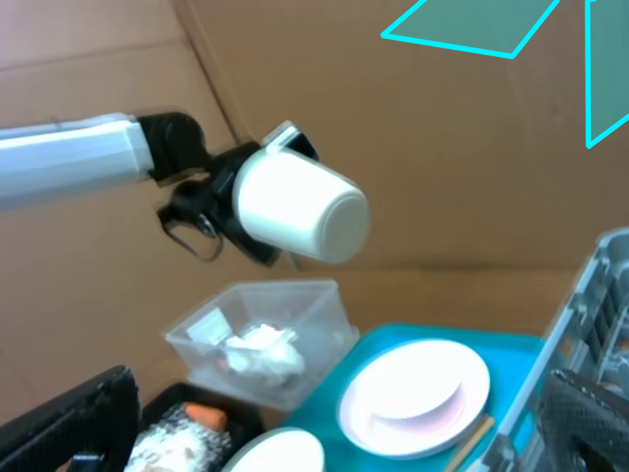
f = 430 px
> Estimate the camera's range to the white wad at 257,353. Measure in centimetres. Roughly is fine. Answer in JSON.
{"answer_cm": 59}
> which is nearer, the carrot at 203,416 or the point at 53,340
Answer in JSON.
{"answer": "carrot at 203,416"}
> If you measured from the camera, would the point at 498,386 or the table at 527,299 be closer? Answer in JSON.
{"answer": "point at 498,386"}
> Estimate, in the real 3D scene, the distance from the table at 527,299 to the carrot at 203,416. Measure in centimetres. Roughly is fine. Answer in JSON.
{"answer_cm": 52}
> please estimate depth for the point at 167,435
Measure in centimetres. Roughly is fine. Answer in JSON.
{"answer_cm": 68}
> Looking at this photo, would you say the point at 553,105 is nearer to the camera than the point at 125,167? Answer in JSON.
{"answer": false}
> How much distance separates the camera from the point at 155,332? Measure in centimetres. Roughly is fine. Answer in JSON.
{"answer_cm": 97}
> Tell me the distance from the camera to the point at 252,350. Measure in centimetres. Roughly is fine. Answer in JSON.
{"answer_cm": 60}
